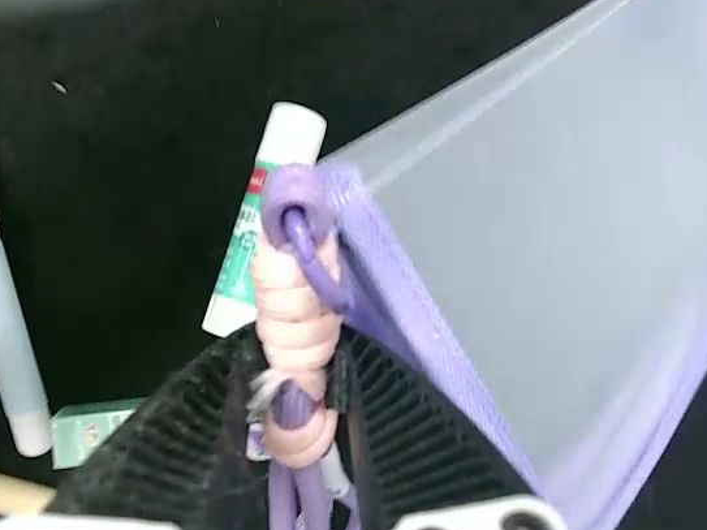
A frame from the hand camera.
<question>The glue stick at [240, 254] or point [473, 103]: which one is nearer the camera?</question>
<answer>The glue stick at [240, 254].</answer>
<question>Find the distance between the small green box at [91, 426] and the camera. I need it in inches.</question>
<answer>7.5 inches, roughly.</answer>
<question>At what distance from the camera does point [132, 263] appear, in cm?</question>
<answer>20.8 centimetres.</answer>
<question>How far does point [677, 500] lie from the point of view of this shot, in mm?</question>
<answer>It's about 248 millimetres away.</answer>
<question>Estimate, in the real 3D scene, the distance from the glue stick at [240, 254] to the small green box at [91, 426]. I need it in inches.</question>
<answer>Roughly 2.9 inches in a straight line.</answer>
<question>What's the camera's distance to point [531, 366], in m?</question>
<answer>Maybe 0.238 metres.</answer>
